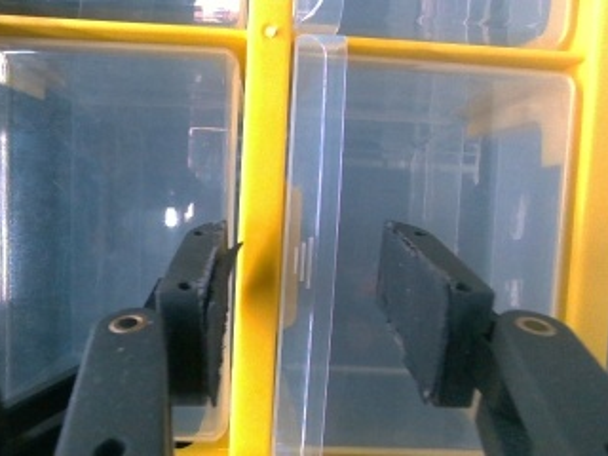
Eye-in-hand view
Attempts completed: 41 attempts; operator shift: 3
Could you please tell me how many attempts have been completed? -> 41 attempts
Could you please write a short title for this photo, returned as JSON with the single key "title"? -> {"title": "Dark Gripper in Front of Clear Panels in a Yellow Frame"}
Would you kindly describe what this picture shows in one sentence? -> Two dark gripper fingers are in front of clear, shiny panels set in a bright yellow frame, with a transparent vertical strip between the fingers.
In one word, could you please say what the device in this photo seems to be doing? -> Reaching
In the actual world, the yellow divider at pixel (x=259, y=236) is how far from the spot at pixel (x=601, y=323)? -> 100 mm
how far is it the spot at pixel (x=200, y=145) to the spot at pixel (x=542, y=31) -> 106 mm
